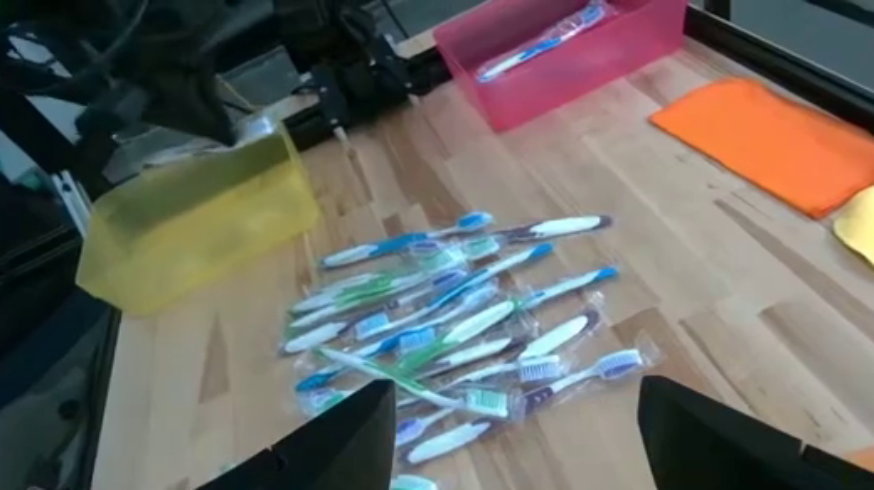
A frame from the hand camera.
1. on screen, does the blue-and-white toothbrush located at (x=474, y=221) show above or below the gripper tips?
Above.
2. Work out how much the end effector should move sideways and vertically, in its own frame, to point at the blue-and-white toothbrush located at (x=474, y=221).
1.2 cm to the left; 5.5 cm down.
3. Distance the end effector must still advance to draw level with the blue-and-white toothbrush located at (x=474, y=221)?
About 42.1 cm.
